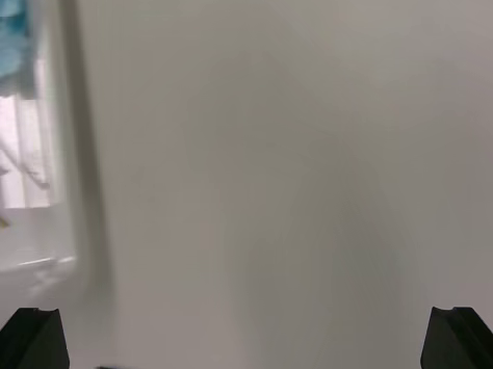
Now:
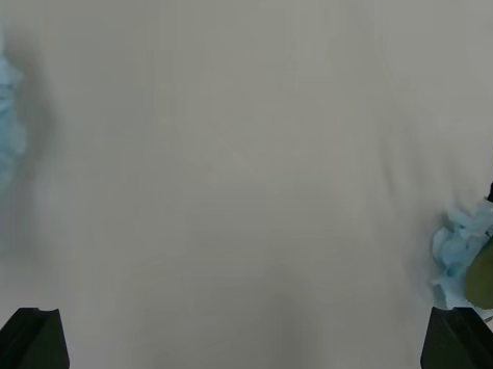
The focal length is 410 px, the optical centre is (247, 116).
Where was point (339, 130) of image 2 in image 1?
out of view
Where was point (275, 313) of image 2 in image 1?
[468, 183]
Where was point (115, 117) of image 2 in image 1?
[314, 4]
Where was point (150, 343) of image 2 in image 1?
[357, 195]
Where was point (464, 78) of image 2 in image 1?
out of view
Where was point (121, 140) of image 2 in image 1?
[321, 25]
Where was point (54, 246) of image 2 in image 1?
[276, 112]
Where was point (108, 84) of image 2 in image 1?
out of view
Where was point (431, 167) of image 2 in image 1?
out of view
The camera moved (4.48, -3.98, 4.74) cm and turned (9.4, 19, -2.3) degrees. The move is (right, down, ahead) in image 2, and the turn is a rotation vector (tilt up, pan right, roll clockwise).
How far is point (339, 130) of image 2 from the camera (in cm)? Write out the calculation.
Same point in image 1: out of view, so can't triangulate
Estimated depth ≈ 44.1 cm
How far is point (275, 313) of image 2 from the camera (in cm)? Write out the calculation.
Same point in image 1: (468, 183)
Lens distortion: small
Without the rotation = (468, 183) rotated by (-9.4, -19, 2.3) degrees = (315, 249)
Parallax in y = 249 − 313 = -64 px
Pixels from centre = 249 − 116 = 133 px
Depth = (focal length × move down − pixels from centre × move ahead) / parallax = (410 × (-3.98) − 133 × 4.74) / (-64) = (-1631.8 − 630.42) / (-64) = -2262.22 / (-64) = 35.3 cm
